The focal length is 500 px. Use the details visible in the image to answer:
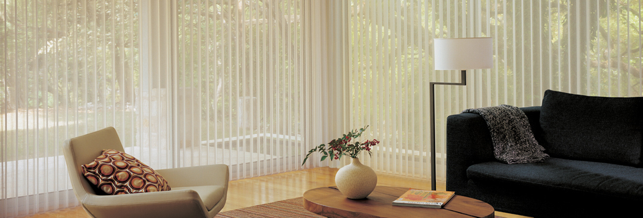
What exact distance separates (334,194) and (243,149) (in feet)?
7.45

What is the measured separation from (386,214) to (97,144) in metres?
1.58

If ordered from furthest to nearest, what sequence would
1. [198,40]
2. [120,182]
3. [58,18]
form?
[198,40] → [58,18] → [120,182]

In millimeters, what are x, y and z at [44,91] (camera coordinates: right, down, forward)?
(-1931, -125, 3500)

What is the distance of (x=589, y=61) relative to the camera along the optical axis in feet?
12.7

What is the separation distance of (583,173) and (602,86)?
1.34 metres

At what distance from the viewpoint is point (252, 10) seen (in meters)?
4.76

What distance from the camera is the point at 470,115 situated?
3.34m

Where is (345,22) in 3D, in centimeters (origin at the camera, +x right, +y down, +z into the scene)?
(26, -90, 529)

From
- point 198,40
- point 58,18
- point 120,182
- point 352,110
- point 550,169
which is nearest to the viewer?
point 120,182

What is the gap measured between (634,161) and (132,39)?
3591 millimetres

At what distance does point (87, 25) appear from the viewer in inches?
145

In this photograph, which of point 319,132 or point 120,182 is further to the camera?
point 319,132

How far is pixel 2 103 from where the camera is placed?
3.33m

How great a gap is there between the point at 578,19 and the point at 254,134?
117 inches

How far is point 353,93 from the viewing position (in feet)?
17.5

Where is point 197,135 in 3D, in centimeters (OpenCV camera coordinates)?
(-110, 24, 446)

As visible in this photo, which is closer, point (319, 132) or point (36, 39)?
point (36, 39)

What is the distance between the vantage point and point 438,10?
4574 mm

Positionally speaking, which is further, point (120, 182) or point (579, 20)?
point (579, 20)

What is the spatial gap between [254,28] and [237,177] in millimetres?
1421

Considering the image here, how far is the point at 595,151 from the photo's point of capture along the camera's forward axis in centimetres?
321

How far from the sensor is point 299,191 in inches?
172
